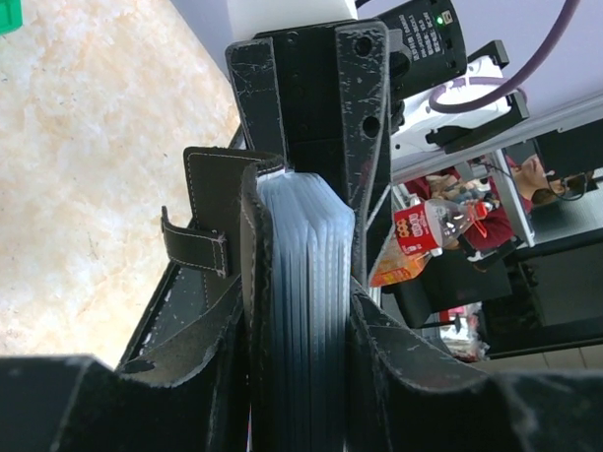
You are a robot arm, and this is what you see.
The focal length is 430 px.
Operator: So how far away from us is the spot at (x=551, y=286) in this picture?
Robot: about 430.3 centimeters
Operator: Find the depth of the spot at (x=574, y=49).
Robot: about 75.1 centimeters
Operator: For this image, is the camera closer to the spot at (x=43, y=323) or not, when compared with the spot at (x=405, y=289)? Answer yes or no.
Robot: yes
